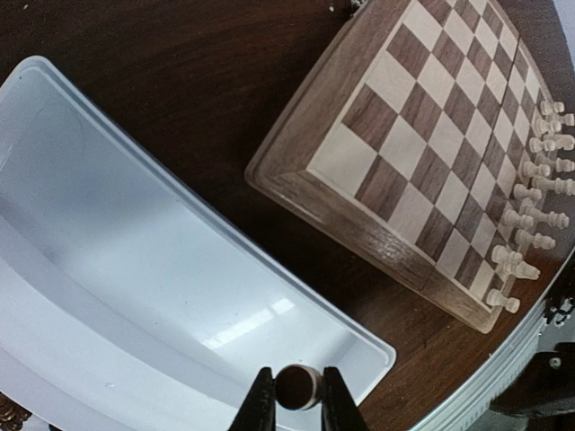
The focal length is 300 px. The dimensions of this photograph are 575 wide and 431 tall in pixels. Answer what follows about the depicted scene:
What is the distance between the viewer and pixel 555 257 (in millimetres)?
359

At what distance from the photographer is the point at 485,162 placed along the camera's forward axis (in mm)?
209

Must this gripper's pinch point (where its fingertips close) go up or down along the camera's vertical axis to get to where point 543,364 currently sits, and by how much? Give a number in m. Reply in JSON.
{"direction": "down", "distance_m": 0.018}

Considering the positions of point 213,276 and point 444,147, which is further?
point 444,147

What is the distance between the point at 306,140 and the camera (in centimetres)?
15.3

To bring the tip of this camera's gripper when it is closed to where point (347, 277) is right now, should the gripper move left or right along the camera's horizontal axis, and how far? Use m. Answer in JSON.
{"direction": "right", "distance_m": 0.035}

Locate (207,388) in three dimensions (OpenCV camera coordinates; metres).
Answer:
(-0.058, 0.110, 0.177)

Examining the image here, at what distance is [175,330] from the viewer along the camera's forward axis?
0.539 ft

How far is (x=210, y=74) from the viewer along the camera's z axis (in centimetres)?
15.2

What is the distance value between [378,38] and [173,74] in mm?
124

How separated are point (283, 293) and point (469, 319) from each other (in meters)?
0.18

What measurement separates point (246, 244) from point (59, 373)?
6.19 inches

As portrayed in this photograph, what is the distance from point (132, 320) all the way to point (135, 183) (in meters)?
0.08

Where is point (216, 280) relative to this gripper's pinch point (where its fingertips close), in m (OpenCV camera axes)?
(-0.047, -0.020, 0.076)

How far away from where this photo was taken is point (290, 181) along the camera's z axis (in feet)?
0.50

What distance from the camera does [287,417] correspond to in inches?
7.20

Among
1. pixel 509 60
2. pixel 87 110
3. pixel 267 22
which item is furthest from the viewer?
pixel 509 60

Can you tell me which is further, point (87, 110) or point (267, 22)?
point (267, 22)

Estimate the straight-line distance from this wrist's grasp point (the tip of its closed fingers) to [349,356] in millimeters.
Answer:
126

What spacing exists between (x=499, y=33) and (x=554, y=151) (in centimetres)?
14.6

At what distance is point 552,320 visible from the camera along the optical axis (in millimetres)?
397

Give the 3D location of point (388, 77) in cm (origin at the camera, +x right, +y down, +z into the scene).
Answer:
(5.7, -9.0, 16.5)

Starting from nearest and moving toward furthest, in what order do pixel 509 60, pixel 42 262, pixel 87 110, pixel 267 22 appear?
pixel 87 110, pixel 42 262, pixel 267 22, pixel 509 60

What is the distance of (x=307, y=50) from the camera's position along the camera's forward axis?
0.555ft

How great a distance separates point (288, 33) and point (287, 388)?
18.7 centimetres

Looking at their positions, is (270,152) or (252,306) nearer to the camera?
(270,152)

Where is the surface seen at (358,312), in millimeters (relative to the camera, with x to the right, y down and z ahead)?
(47, 65, 215)
